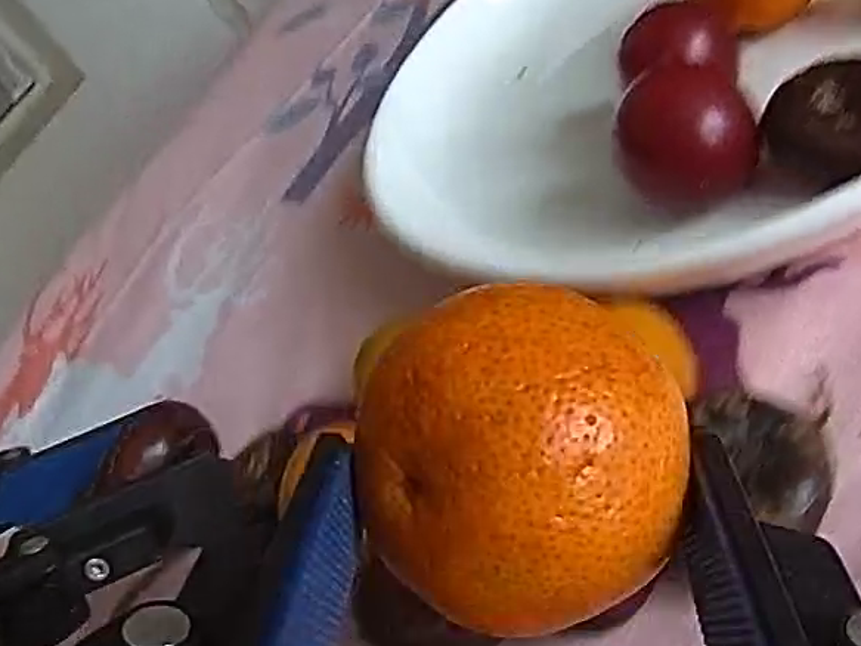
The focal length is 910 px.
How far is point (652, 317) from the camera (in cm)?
20.8
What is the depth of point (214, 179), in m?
0.475
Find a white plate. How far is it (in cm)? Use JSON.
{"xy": [488, 170], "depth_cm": 31.9}
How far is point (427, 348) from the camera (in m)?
0.112
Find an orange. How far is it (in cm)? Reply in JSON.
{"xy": [520, 444], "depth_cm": 10.0}
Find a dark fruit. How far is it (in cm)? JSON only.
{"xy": [841, 117], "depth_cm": 21.6}
